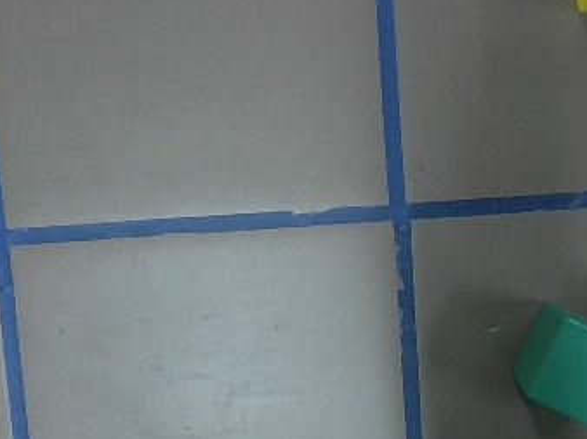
Operator: What's the camera's distance to point <96, 403>, in centimeters?
Robot: Point <96, 403> sits about 49.6 cm away.
Operator: Find the distance between point <355, 432> and the camera. In centimeters, please.
Robot: Roughly 48.3 cm from the viewpoint.
Operator: How far does point <384, 240> lie from the point of view of this shot, in centimeters?
Robot: Its depth is about 47.3 cm.
Operator: What's the distance between point <355, 432> and point <358, 98>, in centimeters?
Robot: Somewhere around 20.1 cm.
Operator: Please tell me the depth of point <358, 98> as seen from the camera. In centimeters, please.
Robot: 46.8 cm.
Operator: What's the range from the camera to point <124, 434>, in centimeters?
Robot: The camera is 49.6 cm from point <124, 434>.
Operator: Give the depth of point <68, 438> relative to the camera. In centimeters, please.
Robot: I'd estimate 49.9 cm.
